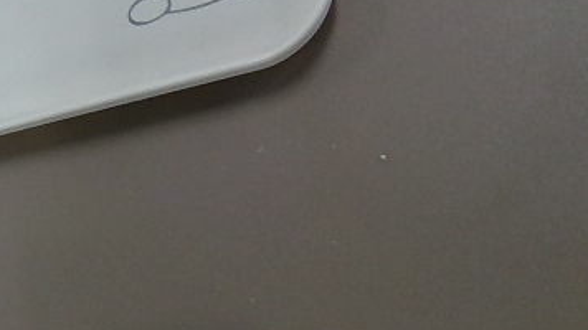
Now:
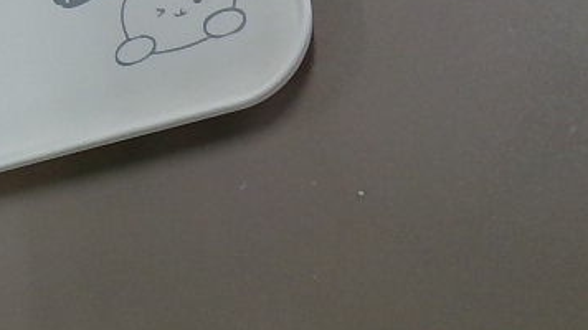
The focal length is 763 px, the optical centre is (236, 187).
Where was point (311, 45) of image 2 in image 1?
[333, 4]
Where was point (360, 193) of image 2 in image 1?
[382, 157]
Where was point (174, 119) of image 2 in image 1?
[189, 79]
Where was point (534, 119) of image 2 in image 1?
[565, 81]
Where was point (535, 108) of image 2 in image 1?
[567, 69]
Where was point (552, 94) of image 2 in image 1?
[585, 56]
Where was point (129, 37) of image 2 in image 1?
out of view
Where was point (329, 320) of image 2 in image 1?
[348, 287]
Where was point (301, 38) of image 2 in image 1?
out of view
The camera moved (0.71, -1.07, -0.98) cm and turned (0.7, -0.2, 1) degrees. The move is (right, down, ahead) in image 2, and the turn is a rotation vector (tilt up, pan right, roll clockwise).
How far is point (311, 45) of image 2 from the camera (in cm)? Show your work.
In image 1: (333, 4)
Lens distortion: small
Corrected for the turn = (333, 4) rotated by (-0.7, 0.2, -1) degrees = (332, 12)
Parallax in y = 12 - 45 = -33 px
Pixels from centre = 12 - 187 = -175 px
Depth = (focal length * move down - pixels from centre * move ahead) / parallax = (763 * (-1.07) - (-175) * (-0.98)) / (-33) = (-816.41 - 171.5) / (-33) = -987.91 / (-33) = 29.9 cm
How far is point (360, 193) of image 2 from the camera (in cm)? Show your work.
In image 1: (382, 157)
Lens distortion: small
Corrected for the turn = (382, 157) rotated by (-0.7, 0.2, -1) degrees = (384, 164)
Parallax in y = 164 - 193 = -29 px
Pixels from centre = 164 - 187 = -23 px
Depth = (focal length * move down - pixels from centre * move ahead) / parallax = (763 * (-1.07) - (-23) * (-0.98)) / (-29) = (-816.41 - 22.54) / (-29) = -838.95 / (-29) = 28.9 cm
